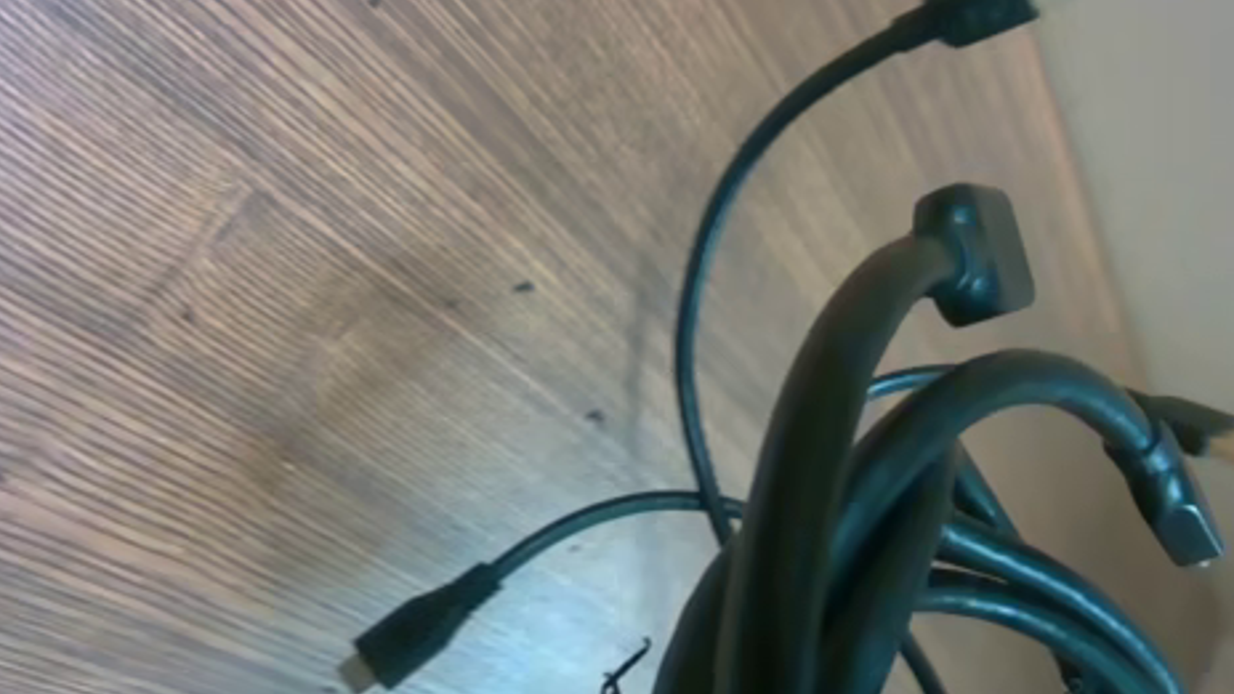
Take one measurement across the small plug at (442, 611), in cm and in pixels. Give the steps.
Real span ~ 5.5 cm
Edge pixels: (345, 684), (496, 571)
Span in the image = sqrt((496 - 345)**2 + (684 - 571)**2) = 189 px
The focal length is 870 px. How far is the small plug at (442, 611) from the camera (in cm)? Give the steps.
Distance = focal length * real span / span in the image = 870 * 5.5 / 189 = 25.3 cm
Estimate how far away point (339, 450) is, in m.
0.236
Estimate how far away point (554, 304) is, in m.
0.268
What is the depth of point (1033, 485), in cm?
51.3
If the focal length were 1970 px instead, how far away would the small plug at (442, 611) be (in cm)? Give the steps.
Distance = focal length * real span / span in the image = 1970 * 5.5 / 189 = 57.3 cm
